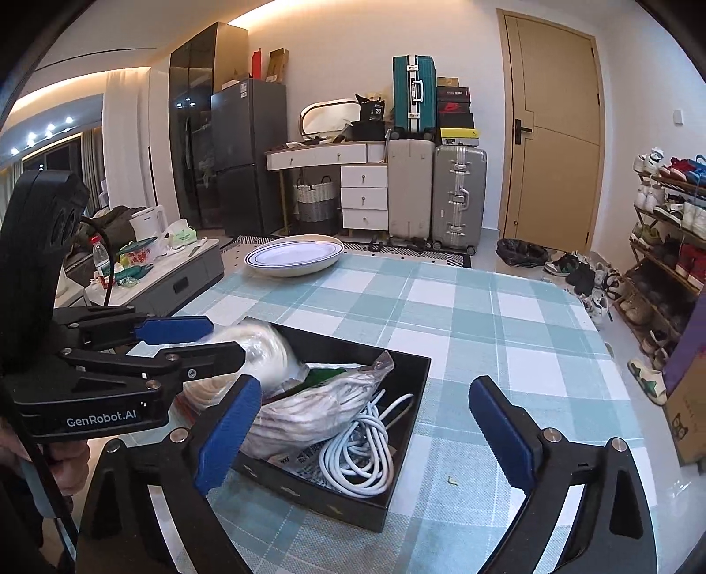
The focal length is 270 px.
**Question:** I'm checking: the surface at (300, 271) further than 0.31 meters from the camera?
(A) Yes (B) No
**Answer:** A

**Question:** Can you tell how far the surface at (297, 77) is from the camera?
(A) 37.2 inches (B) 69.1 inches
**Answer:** B

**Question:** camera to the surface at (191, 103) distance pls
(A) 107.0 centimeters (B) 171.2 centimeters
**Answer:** B

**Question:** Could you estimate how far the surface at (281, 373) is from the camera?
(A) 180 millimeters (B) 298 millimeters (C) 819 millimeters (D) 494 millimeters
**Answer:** A

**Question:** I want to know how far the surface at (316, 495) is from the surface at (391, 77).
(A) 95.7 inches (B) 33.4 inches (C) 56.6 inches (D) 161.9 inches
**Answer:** A

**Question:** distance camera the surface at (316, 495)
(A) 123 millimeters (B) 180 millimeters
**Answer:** A

